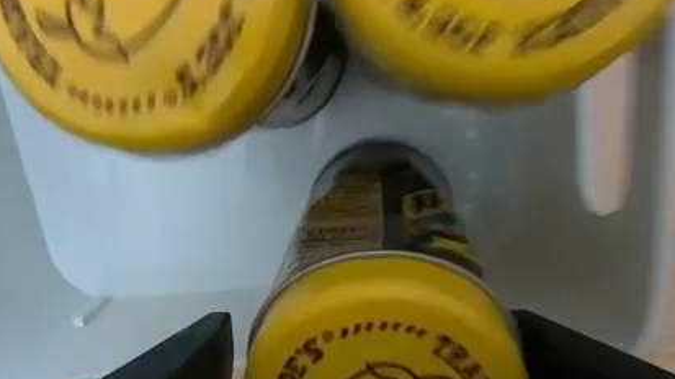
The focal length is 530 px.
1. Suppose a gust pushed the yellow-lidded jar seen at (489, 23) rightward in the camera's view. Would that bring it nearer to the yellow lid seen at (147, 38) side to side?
no
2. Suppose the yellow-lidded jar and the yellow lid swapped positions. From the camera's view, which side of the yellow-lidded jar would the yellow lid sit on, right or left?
right
